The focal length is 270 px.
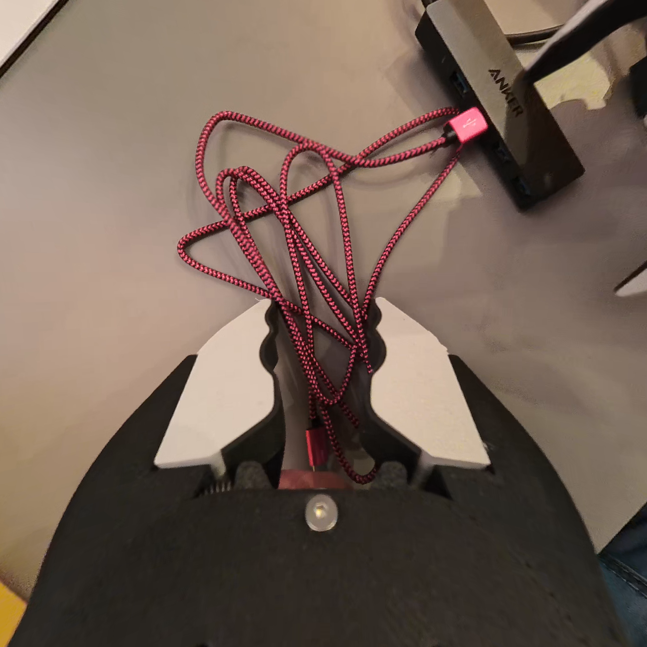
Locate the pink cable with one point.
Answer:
(280, 217)

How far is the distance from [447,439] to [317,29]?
0.678 ft

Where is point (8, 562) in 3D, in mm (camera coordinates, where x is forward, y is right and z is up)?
(143, -166, -126)

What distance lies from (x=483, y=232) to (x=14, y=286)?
253mm

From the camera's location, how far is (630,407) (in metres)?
0.142

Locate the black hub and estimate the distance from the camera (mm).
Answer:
(504, 115), 131 mm

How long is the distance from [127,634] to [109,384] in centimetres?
13.9

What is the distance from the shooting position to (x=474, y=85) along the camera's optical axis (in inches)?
5.11

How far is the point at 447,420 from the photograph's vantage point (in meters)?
0.069

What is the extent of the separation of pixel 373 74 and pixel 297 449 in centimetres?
20.5

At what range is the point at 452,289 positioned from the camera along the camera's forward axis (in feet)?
0.474

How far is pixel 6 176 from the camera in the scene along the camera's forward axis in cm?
14.6

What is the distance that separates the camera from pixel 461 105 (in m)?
0.143

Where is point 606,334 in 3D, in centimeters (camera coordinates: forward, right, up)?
(14.3, 14.9, -0.6)

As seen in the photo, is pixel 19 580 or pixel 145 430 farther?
pixel 19 580

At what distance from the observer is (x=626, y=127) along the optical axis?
0.145 m

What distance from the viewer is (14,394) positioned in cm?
14.5

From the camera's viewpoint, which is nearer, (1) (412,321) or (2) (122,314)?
(1) (412,321)
